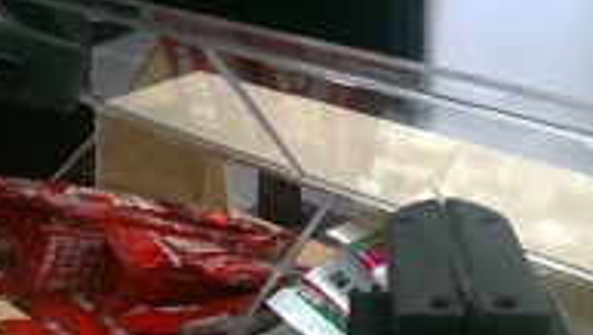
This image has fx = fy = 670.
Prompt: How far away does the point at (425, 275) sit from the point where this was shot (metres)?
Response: 0.086 m

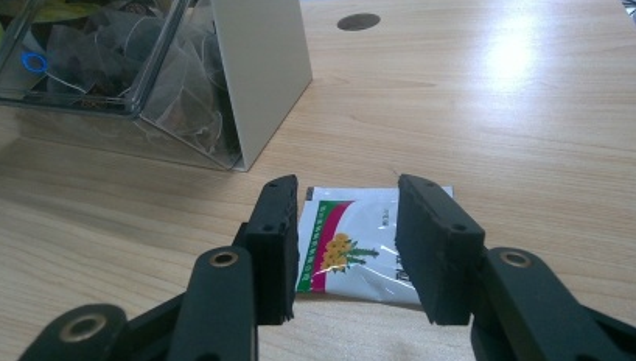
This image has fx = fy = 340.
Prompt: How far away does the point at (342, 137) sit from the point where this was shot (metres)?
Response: 0.244 m

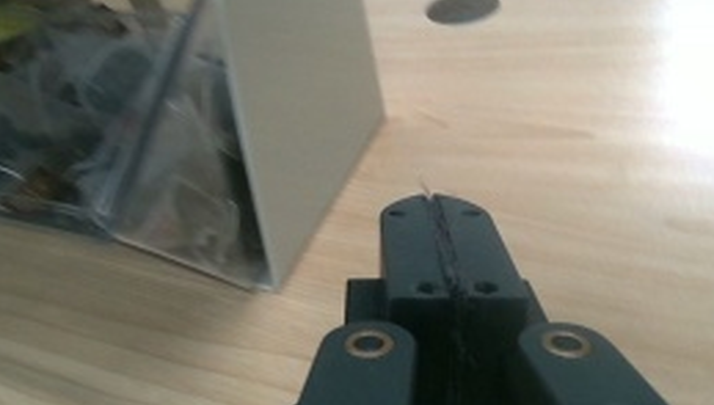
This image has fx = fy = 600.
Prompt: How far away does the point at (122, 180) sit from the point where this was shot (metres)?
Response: 0.179 m

